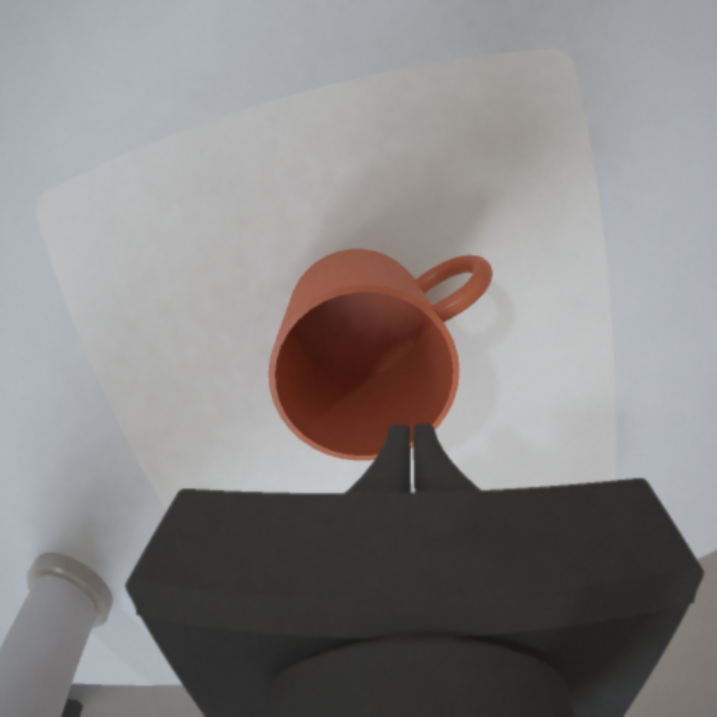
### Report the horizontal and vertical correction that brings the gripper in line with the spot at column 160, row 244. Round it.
Left by 0.15m, up by 0.05m.

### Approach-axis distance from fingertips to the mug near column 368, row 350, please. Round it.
0.15m.

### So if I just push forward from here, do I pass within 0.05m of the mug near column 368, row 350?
Yep.

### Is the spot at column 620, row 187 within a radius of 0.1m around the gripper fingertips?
Nope.

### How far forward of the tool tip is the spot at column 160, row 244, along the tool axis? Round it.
0.14m.

